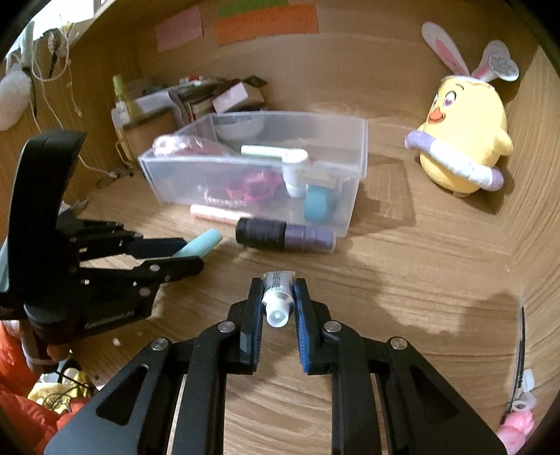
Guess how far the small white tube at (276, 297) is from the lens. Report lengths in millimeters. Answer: 99 mm
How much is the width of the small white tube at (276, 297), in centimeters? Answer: 1.5 cm
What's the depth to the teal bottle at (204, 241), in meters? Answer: 0.185 m
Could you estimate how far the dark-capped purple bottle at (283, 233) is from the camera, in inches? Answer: 7.2 in
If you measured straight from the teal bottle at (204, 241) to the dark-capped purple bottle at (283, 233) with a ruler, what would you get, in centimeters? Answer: 7.0 cm
